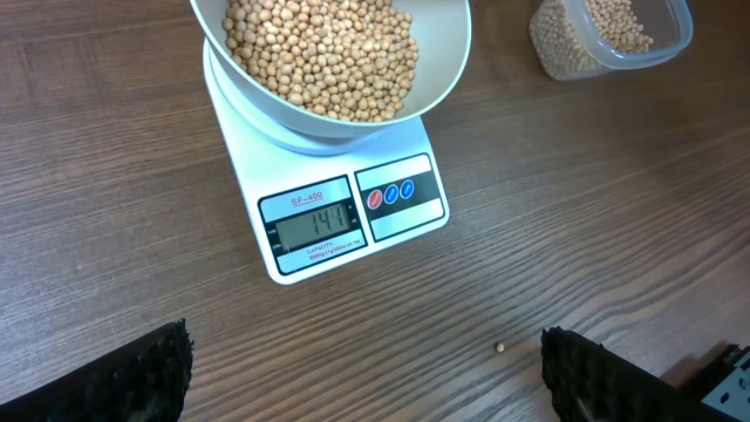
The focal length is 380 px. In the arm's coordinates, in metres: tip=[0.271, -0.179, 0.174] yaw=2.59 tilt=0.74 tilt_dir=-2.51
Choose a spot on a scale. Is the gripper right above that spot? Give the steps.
Scale: at (336, 205)
Going straight down, the gripper lands at: (285, 313)
Error right in the picture ≈ 0.029 m
Error up in the picture ≈ 0.077 m
Picture right, in the arm's axes = (cos(yaw), sin(yaw)) = (cos(2.59), sin(2.59)) = (-0.852, 0.524)
Picture up, in the arm's axes = (-sin(yaw), cos(yaw)) = (-0.524, -0.852)
Move = error right · picture right + error up · picture up = 0.029 · (-0.852, 0.524) + 0.077 · (-0.524, -0.852) = (-0.065, -0.050) m
New position = tip + move = (0.271, -0.179) + (-0.065, -0.050) = (0.206, -0.229) m
Distance to move = √((-0.065)² + (-0.050)²) = 0.082 m
Lined up (within 0.02 m)? 0.082 ≥ 0.02, so no
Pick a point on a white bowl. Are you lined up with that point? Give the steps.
White bowl: at (441, 24)
Going straight down, the gripper lands at: (285, 313)
Error right in the picture ≈ 0.083 m
Error up in the picture ≈ 0.197 m
Picture right, in the arm's axes = (cos(yaw), sin(yaw)) = (cos(2.59), sin(2.59)) = (-0.852, 0.524)
Picture up, in the arm's axes = (-sin(yaw), cos(yaw)) = (-0.524, -0.852)
Move = error right · picture right + error up · picture up = 0.083 · (-0.852, 0.524) + 0.197 · (-0.524, -0.852) = (-0.174, -0.124) m
New position = tip + move = (0.271, -0.179) + (-0.174, -0.124) = (0.097, -0.303) m
Distance to move = √((-0.174)² + (-0.124)²) = 0.214 m
Lined up (within 0.02 m)? 0.214 ≥ 0.02, so no
